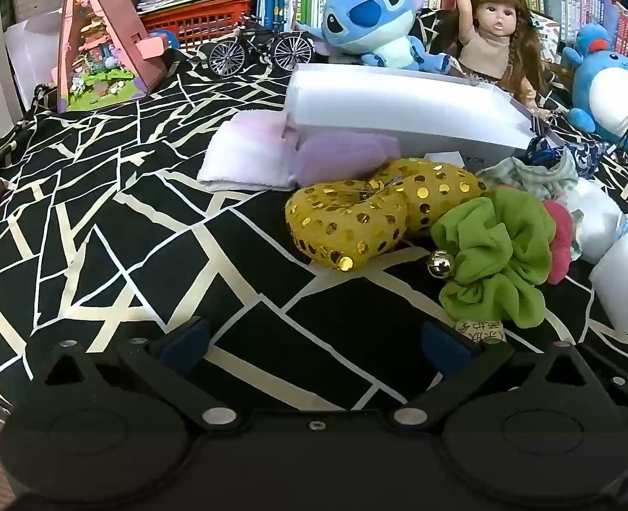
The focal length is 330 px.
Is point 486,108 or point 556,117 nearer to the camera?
point 486,108

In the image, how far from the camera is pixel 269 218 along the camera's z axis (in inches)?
8.19

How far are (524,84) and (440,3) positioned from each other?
0.732 feet

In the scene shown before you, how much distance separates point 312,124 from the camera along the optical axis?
22.9 centimetres

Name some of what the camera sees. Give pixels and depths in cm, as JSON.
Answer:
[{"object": "small bell", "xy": [440, 266], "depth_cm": 15.0}, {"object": "gold sequined cushion", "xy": [363, 217], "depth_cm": 14.9}, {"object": "green scrunchie", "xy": [493, 256], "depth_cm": 13.7}, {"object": "white box", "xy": [406, 103], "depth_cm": 35.6}, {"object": "folded white-and-lilac towel", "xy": [249, 156], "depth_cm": 20.3}]

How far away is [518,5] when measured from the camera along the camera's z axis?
31.3 centimetres

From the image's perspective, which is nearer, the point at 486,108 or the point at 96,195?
the point at 96,195

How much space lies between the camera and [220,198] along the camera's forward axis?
222 millimetres

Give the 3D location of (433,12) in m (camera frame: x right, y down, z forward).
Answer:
(0.211, -0.426, 0.428)

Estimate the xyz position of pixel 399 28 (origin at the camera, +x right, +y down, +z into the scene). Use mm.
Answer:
(125, -330, 379)

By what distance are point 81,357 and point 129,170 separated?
0.765 feet

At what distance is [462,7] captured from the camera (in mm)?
361

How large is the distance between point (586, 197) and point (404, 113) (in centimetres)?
21.8

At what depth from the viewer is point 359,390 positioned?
5.20 inches

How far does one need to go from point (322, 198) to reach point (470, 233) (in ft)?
0.258

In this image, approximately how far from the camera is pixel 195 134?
0.966 feet

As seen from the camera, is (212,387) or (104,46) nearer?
(212,387)

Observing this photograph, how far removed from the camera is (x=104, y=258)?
179 millimetres
